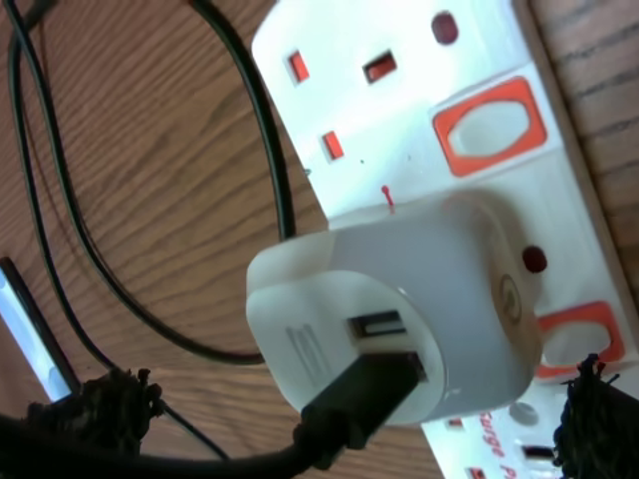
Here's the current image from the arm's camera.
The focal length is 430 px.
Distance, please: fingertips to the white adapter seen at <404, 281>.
1.3 inches
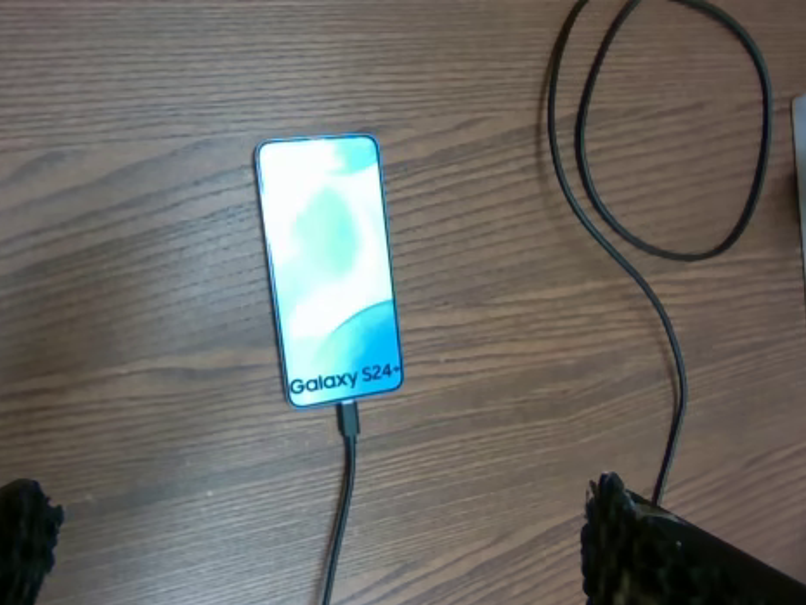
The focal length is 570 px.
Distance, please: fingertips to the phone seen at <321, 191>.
10.2 inches
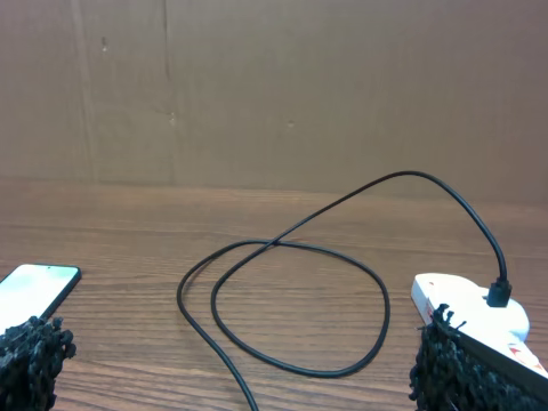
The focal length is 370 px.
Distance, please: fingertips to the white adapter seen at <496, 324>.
10.8 inches
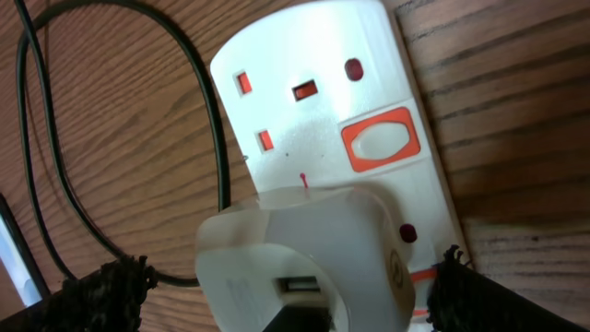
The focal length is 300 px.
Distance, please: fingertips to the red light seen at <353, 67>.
2.6 inches
